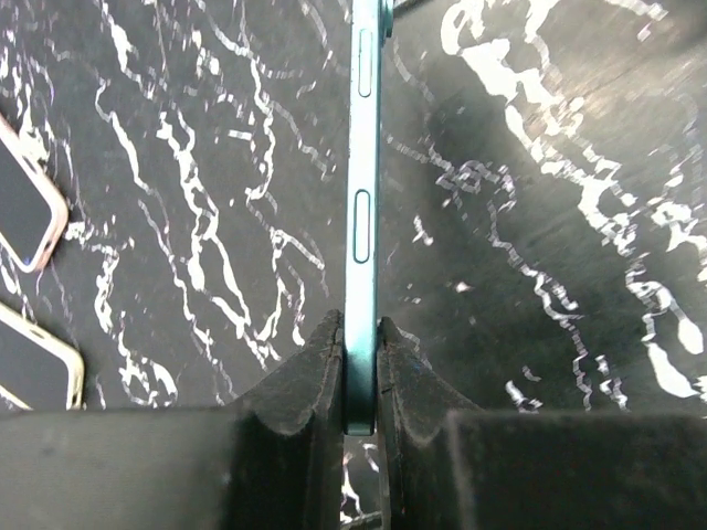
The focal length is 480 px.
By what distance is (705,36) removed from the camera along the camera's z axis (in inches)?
7.09

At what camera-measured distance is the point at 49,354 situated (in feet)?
1.28

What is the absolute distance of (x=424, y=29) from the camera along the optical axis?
0.23 meters

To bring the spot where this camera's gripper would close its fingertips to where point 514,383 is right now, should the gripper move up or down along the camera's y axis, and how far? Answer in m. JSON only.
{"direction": "down", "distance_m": 0.040}

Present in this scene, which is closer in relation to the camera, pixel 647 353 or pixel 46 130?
pixel 647 353

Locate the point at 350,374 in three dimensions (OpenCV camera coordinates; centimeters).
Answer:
(-0.1, 2.6, 11.3)

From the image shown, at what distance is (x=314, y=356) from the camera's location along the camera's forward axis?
107 mm

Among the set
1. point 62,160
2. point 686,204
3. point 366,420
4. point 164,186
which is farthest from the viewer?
point 62,160

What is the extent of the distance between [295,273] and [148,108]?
0.501 feet

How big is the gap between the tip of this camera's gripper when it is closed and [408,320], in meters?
0.11

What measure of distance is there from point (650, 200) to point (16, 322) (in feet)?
1.54

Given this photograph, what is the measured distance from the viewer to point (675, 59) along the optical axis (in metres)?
0.18

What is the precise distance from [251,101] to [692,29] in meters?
0.22

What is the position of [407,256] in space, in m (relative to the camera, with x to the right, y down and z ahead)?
(0.028, -0.004, 0.249)

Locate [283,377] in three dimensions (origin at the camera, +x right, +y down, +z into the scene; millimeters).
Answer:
(-14, 22, 95)

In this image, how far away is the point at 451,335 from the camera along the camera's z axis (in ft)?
0.80

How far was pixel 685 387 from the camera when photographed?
199 millimetres

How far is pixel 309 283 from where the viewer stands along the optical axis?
0.918 ft

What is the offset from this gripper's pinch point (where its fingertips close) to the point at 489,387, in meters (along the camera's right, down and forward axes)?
(0.067, 0.043, 0.089)

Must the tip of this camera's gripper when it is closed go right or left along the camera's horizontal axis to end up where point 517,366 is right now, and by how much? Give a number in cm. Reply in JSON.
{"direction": "right", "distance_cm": 7.9}

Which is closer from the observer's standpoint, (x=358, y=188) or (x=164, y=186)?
(x=358, y=188)

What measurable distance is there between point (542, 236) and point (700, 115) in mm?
76

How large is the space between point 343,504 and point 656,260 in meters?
0.22

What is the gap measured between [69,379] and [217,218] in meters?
0.20

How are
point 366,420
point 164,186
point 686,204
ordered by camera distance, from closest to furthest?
1. point 366,420
2. point 686,204
3. point 164,186

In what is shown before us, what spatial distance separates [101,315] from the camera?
0.37 metres
